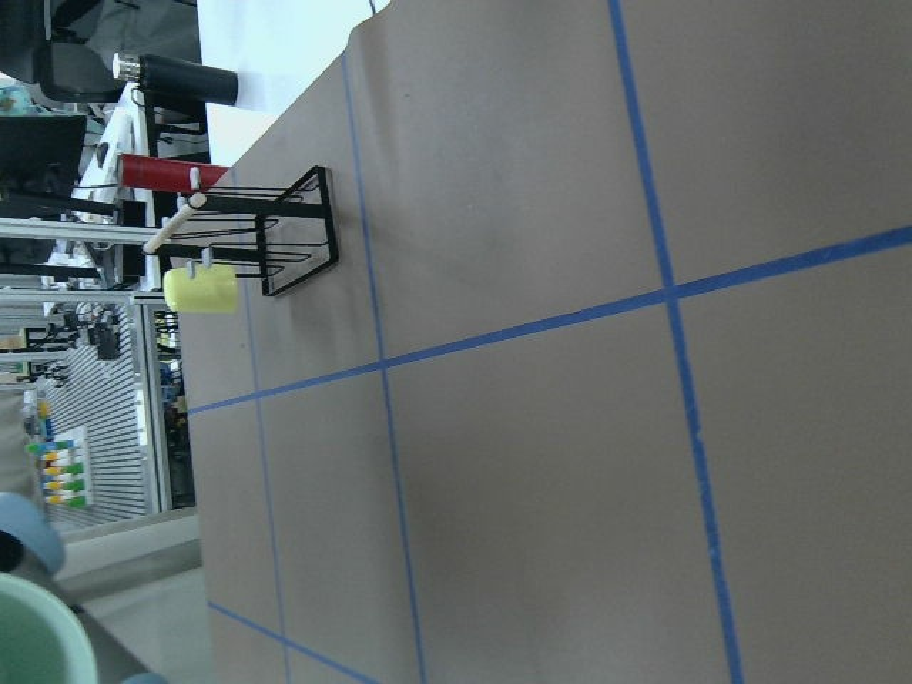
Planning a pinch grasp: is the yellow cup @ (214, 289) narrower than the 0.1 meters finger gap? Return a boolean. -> True
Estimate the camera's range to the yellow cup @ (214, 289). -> 0.909 meters
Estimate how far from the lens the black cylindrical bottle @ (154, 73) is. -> 1.292 meters
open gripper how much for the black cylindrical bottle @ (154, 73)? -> 0.068 meters
